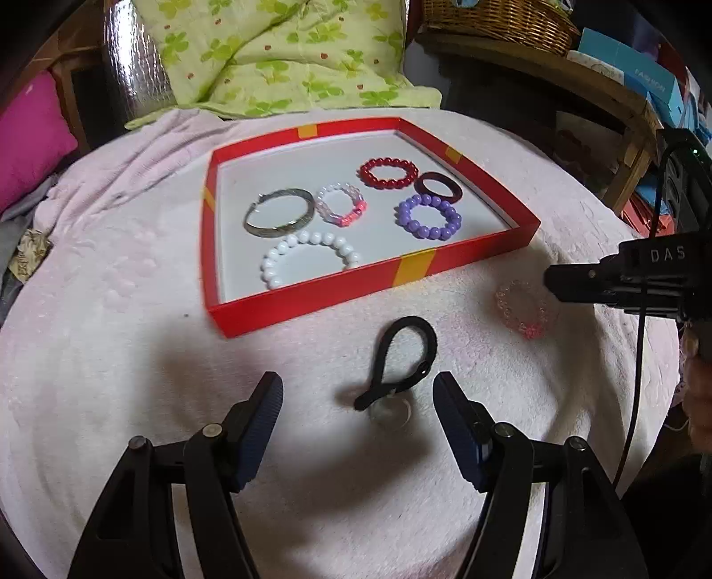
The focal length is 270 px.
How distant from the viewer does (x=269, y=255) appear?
18.5cm

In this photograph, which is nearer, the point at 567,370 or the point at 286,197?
the point at 567,370

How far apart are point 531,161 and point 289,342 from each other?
1.696 feet

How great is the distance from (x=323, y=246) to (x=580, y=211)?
387 mm

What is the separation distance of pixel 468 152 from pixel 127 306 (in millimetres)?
472

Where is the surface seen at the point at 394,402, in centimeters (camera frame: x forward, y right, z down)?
(13.8, 2.0, 5.1)

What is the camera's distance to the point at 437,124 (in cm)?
44.0

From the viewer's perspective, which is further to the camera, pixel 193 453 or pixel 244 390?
pixel 244 390

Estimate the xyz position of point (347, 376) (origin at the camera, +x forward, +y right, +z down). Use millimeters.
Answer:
(147, -4, 39)

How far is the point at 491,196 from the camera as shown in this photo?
0.241 metres

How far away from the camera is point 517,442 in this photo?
65 mm

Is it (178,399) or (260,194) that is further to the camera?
(260,194)

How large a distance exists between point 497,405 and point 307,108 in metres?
0.619

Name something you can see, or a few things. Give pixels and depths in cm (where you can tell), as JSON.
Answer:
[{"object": "red bead bracelet", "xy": [389, 172]}, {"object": "clear pink bead bracelet", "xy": [522, 309]}, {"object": "red tray", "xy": [370, 285], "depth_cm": 16.8}, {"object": "silver bangle", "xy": [278, 213]}, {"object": "pale pink blanket", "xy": [111, 356]}, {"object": "purple bead bracelet", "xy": [430, 216]}]

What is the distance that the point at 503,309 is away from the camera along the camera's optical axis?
0.173m

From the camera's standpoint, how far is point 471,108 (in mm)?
808

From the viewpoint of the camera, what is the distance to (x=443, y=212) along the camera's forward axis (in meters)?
0.228

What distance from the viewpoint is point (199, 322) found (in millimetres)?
165
